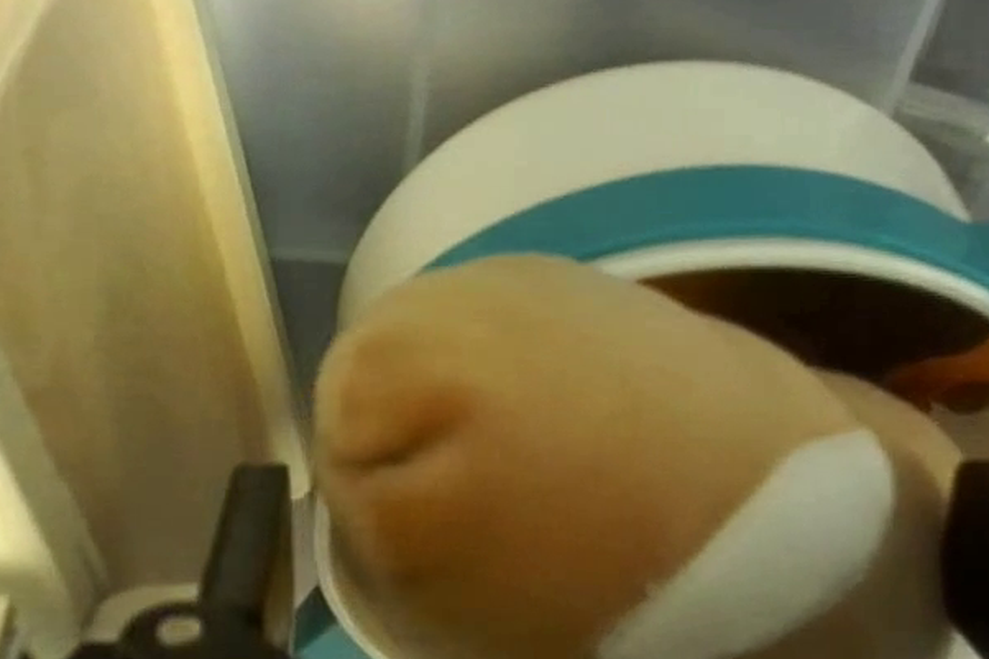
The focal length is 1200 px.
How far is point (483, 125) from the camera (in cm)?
20.5
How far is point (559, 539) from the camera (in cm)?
14.0
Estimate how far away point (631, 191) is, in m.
0.170
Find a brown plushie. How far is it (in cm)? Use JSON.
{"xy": [639, 502], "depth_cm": 13.8}
